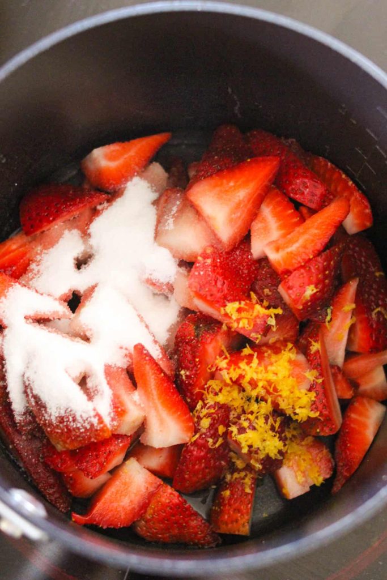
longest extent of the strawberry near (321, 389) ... 3.6 cm
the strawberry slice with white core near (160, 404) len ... 3.4 cm
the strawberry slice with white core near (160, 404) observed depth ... 27.7 cm
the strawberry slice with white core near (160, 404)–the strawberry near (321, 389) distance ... 5.3 cm
